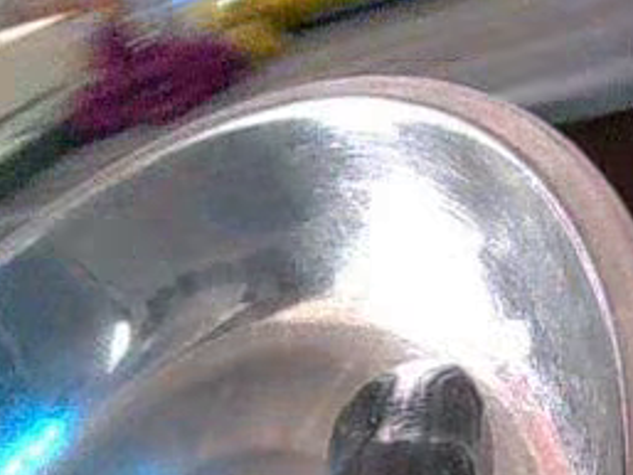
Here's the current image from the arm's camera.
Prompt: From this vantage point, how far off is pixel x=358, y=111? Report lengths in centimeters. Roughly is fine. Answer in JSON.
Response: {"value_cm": 15}

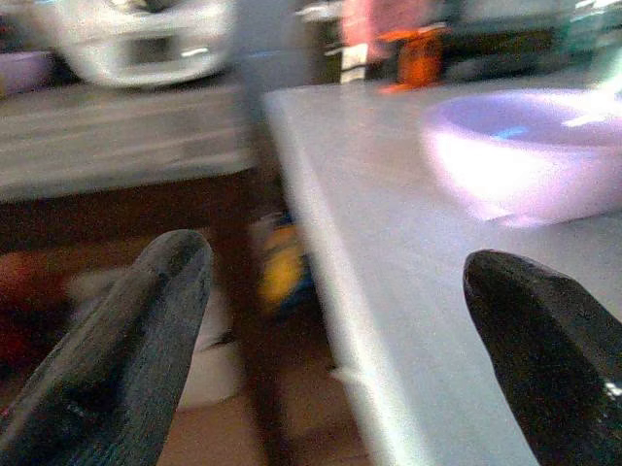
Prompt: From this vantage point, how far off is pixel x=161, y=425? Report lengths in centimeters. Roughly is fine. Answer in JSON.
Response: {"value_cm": 7}

